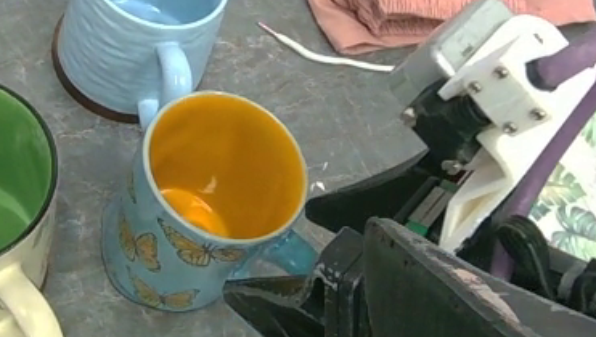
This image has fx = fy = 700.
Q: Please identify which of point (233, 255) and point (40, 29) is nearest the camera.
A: point (233, 255)
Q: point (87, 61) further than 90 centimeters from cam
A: No.
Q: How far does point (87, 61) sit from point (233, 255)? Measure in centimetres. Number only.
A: 16.9
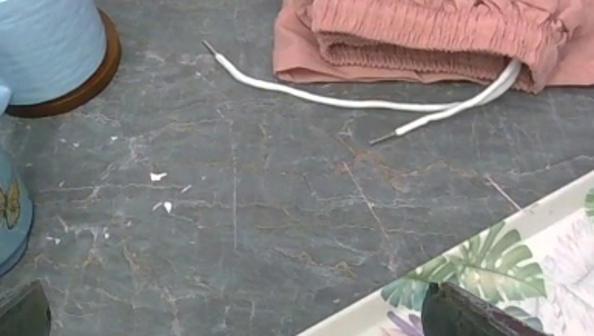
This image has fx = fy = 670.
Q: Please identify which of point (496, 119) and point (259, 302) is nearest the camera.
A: point (259, 302)
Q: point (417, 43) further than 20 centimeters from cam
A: Yes.
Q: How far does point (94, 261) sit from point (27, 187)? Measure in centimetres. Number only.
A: 7.8
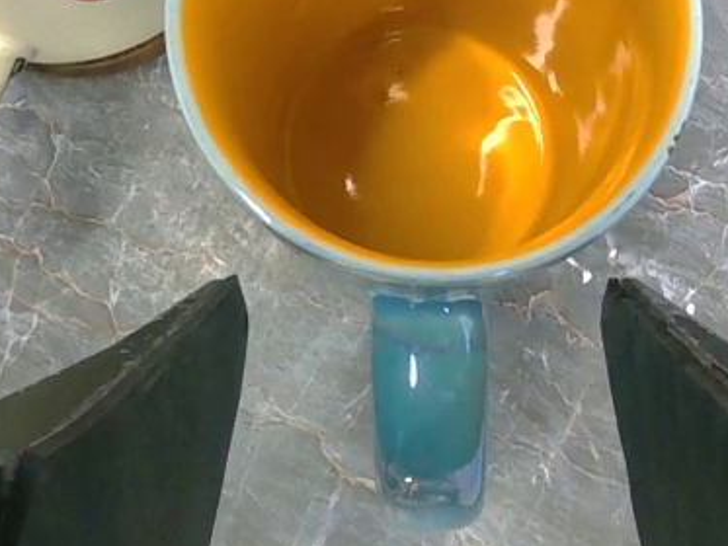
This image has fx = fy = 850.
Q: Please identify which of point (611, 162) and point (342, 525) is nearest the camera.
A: point (611, 162)
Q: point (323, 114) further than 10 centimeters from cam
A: Yes.
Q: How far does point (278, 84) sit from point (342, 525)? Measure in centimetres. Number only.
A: 12.2
